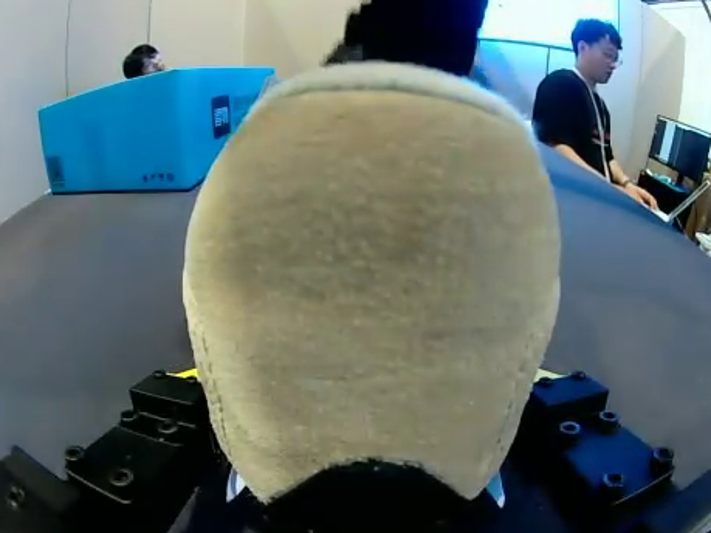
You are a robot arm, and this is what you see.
Does the camera see the spot at (x=230, y=14) from a shorter distance than the spot at (x=527, y=20)? Return a boolean. Answer: false
At what distance from the camera does the spot at (x=234, y=127) appear? Answer: 43.7 centimetres or so.
what depth is the spot at (x=586, y=256) at Answer: Somewhere near 23.2 centimetres.
What depth would a depth sensor at the camera report for the spot at (x=467, y=324)? Answer: Depth: 5.0 centimetres.
I want to know how far the spot at (x=355, y=121) is from the camera. Answer: I'd estimate 4.3 centimetres.
